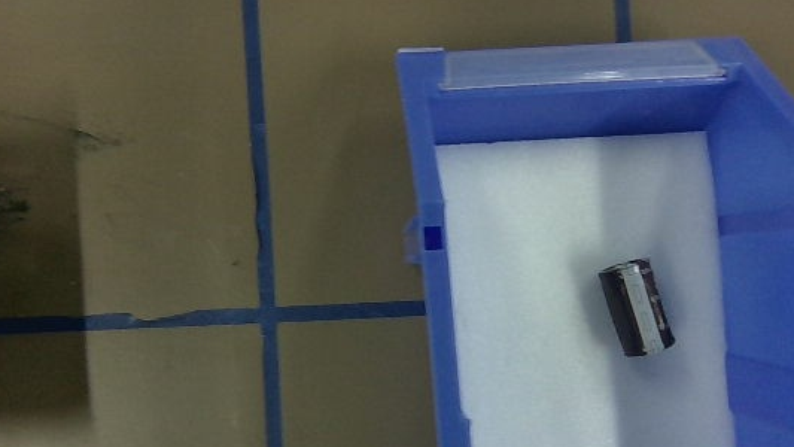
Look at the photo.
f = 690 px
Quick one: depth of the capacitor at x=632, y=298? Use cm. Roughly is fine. The camera sees the capacitor at x=632, y=298 at a depth of 42 centimetres.
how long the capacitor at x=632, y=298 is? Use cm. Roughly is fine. Judging from the image, the capacitor at x=632, y=298 is about 6 centimetres long.
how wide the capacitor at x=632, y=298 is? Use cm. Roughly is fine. The physical width of the capacitor at x=632, y=298 comes out to 3 centimetres.
